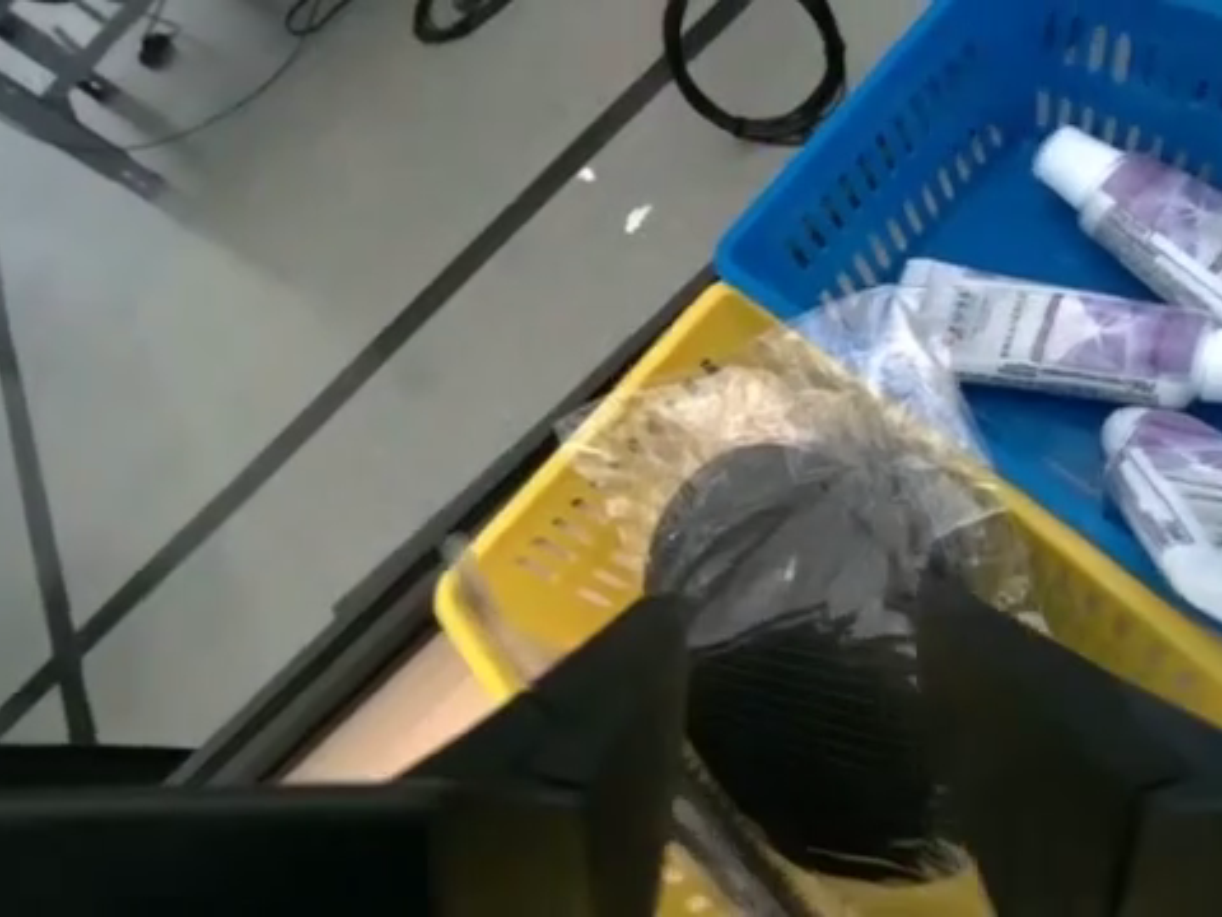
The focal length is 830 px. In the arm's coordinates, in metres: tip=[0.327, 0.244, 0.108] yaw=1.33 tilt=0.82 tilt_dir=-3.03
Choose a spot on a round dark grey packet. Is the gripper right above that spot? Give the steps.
Round dark grey packet: pixel (795, 592)
Spot straight below the gripper: (821, 631)
Error right in the image ≈ -0.004 m
Error up in the image ≈ 0.006 m
Image right, in the arm's axes = (cos(yaw), sin(yaw)) = (cos(1.33), sin(1.33)) = (0.238, 0.971)
Image up, in the arm's axes = (-sin(yaw), cos(yaw)) = (-0.971, 0.238)
Move = error right × image right + error up × image up = -0.004 × (0.238, 0.971) + 0.006 × (-0.971, 0.238) = (-0.007, -0.002) m
New position = tip + move = (0.327, 0.244) + (-0.007, -0.002) = (0.320, 0.242) m
Length of the move = √((-0.007)² + (-0.002)²) = 0.007 m
Lined up (within 0.02 m)? 0.007 < 0.02, so yes
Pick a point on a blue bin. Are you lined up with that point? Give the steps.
Blue bin: pixel (1116, 72)
Spot straight below the gripper: (821, 631)
Error right in the image ≈ 0.070 m
Error up in the image ≈ 0.144 m
Image right, in the arm's axes = (cos(yaw), sin(yaw)) = (cos(1.33), sin(1.33)) = (0.238, 0.971)
Image up, in the arm's axes = (-sin(yaw), cos(yaw)) = (-0.971, 0.238)
Move = error right × image right + error up × image up = 0.070 × (0.238, 0.971) + 0.144 × (-0.971, 0.238) = (-0.123, 0.102) m
New position = tip + move = (0.327, 0.244) + (-0.123, 0.102) = (0.204, 0.346) m
Length of the move = √((-0.123)² + 0.102²) = 0.160 m
Lined up (within 0.02 m)? 0.160 ≥ 0.02, so no
